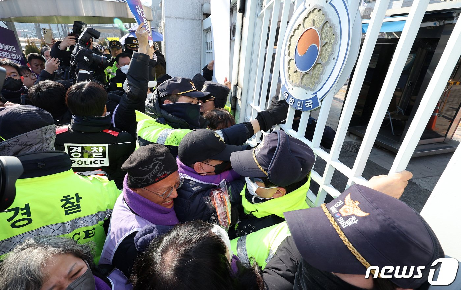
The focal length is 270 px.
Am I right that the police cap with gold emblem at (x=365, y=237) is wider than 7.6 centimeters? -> Yep
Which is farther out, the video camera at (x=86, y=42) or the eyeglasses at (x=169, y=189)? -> The video camera
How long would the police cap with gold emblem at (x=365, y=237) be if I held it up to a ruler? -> ~29.6 centimeters
